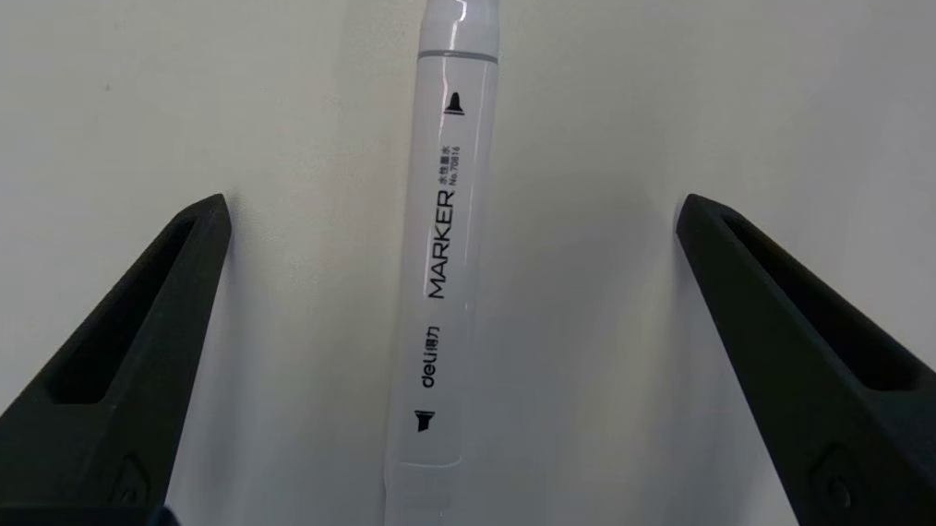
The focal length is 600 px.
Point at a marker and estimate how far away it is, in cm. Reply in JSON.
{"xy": [459, 29], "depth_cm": 11.5}
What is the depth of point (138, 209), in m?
0.13
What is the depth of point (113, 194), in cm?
13.2
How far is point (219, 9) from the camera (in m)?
0.13
